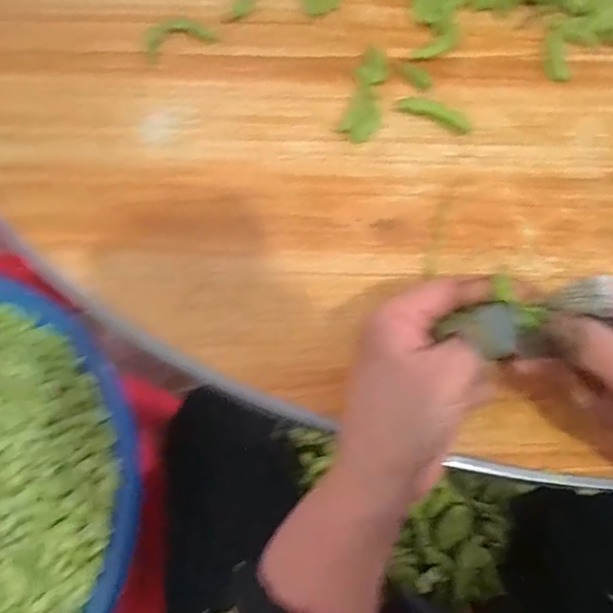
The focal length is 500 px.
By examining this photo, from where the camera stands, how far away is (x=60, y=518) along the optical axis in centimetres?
36.2

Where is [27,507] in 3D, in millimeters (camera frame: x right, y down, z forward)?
(-201, 145, 360)

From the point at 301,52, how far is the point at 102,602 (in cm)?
43.8

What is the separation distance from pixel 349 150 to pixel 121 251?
175mm

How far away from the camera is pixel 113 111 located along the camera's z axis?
367 millimetres

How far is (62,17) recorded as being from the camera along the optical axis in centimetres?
40.6

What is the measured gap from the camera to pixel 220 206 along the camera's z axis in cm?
33.5

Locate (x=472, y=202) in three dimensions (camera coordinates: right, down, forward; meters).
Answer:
(0.115, -0.072, 0.348)

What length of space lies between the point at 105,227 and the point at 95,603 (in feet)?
0.858

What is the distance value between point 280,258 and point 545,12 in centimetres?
32.4

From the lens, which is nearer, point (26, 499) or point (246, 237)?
point (246, 237)

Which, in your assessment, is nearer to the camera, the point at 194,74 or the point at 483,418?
the point at 483,418

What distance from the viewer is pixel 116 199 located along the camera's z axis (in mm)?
333

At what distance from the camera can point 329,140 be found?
36.7 centimetres

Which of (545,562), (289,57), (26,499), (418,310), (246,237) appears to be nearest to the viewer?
(418,310)

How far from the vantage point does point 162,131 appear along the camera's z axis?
1.199ft

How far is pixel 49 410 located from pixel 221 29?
1.085 ft

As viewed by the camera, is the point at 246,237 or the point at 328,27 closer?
the point at 246,237

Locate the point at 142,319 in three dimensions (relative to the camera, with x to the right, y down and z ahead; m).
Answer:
(-0.096, 0.008, 0.295)

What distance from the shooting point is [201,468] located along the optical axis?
22.37 inches

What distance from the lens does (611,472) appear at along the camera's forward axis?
0.281 m

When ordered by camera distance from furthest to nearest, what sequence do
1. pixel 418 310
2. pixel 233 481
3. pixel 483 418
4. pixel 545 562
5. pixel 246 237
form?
1. pixel 233 481
2. pixel 545 562
3. pixel 246 237
4. pixel 483 418
5. pixel 418 310

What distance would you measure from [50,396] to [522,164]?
397 millimetres
